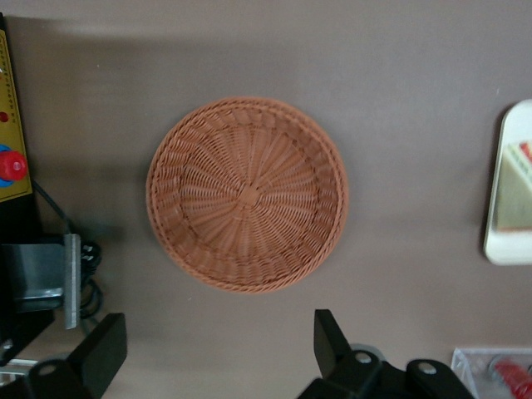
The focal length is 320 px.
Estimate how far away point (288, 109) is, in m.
0.44
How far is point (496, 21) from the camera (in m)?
0.47
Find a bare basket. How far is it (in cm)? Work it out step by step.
Pixel: (246, 186)
Edges: (146, 195), (347, 195)
Apparent size = 347 - 146 = 201 px
Real size ~ 29.2 cm
Distance from the camera = focal length * real size / apparent size = 320 * 29.2 / 201 = 46.5 cm
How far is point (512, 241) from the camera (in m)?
0.55
